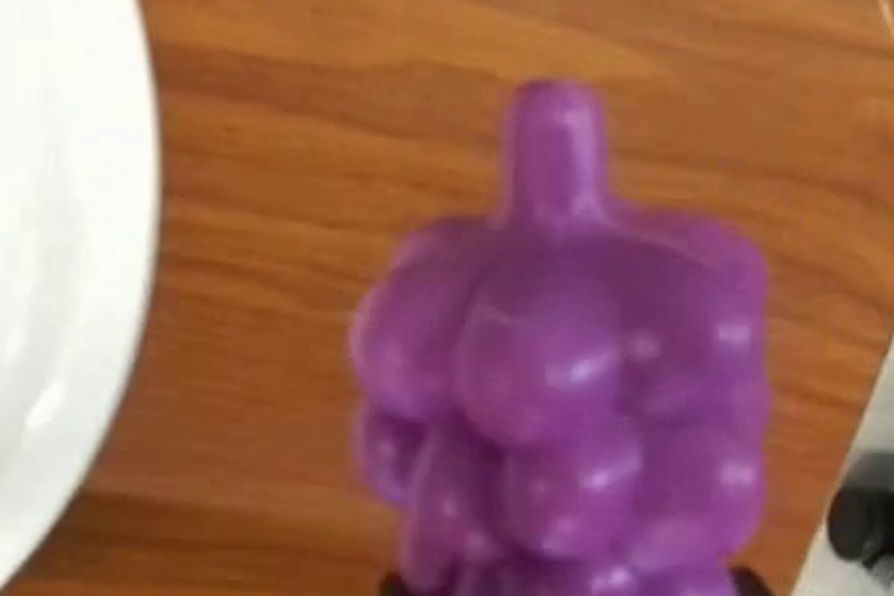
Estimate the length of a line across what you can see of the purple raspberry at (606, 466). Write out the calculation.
Physical size ~ 4.0 cm
Edge pixels: (364, 474), (763, 461)
Size in pixels = sqrt((763 - 364)**2 + (474 - 461)**2) = 399 px
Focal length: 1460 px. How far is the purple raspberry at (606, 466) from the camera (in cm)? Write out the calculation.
Depth = focal length * physical size / size in pixels = 1460 * 4.0 / 399 = 14.6 cm
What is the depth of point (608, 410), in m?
0.135
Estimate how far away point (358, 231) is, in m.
0.310
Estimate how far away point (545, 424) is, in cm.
13.2
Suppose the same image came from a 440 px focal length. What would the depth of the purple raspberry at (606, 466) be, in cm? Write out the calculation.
Depth = focal length * physical size / size in pixels = 440 * 4.0 / 399 = 4.4 cm
